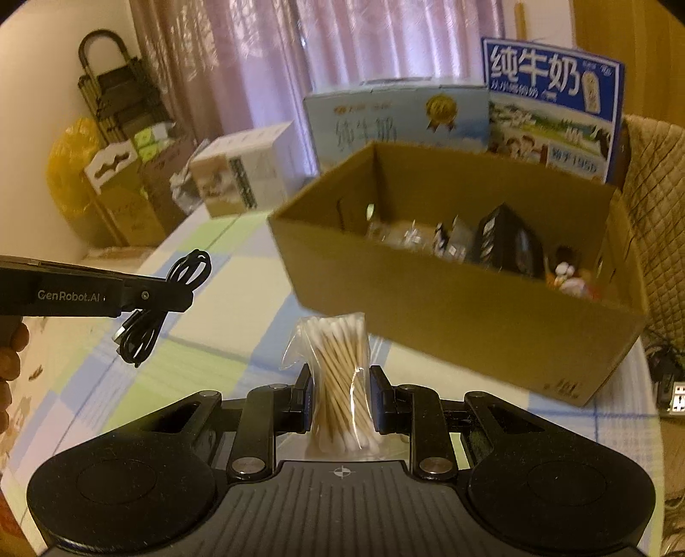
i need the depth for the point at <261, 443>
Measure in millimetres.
Looks like 65 mm.
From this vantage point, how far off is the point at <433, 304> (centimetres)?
Approximately 25.1 cm.
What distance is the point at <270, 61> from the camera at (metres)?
It's roughly 1.180 m from the lens.
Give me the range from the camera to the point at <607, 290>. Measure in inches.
9.6 in.
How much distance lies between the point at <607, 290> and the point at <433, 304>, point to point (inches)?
Straight line: 7.8 in.
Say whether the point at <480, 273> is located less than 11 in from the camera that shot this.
Yes.
